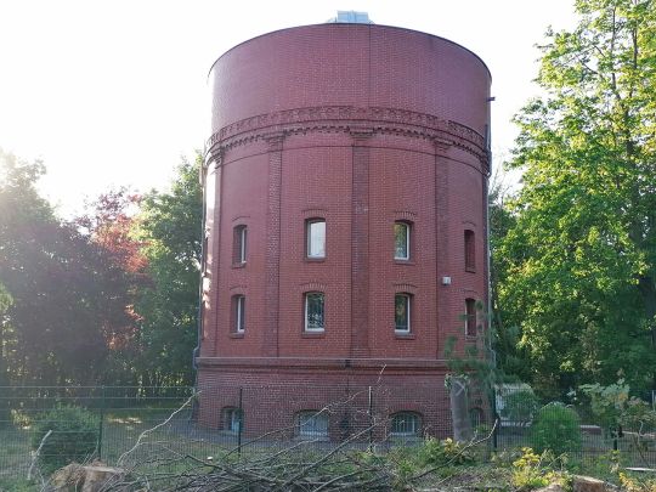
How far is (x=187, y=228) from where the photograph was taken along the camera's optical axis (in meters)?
32.3

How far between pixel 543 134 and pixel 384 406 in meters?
10.8

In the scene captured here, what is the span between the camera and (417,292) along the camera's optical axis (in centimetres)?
2014

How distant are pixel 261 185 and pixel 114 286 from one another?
41.4ft

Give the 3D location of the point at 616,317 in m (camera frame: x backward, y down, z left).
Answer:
(-23.96, 2.41, -9.69)

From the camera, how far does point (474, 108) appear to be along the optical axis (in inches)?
893

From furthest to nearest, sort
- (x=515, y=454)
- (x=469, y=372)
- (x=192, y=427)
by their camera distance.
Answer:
(x=192, y=427) → (x=469, y=372) → (x=515, y=454)

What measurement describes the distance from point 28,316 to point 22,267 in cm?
199

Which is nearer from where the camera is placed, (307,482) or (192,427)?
(307,482)

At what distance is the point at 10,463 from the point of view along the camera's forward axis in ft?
44.7

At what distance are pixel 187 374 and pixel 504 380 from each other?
21.4m

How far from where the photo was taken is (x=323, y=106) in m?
20.5

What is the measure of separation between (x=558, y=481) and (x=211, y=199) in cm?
1632

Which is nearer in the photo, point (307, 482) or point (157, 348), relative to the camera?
point (307, 482)

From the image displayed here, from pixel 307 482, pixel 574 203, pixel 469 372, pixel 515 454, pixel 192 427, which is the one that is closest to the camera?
pixel 307 482

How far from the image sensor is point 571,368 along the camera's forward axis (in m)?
27.6

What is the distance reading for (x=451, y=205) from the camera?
21311 millimetres

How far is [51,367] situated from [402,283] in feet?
64.1

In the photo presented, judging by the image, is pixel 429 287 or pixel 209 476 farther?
pixel 429 287

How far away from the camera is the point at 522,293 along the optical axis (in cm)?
2438

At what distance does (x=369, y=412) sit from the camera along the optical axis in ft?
50.1

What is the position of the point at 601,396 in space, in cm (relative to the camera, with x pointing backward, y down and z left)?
(-1296, 273, -497)

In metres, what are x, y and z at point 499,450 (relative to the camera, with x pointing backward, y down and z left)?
(-13.92, 3.97, -3.35)
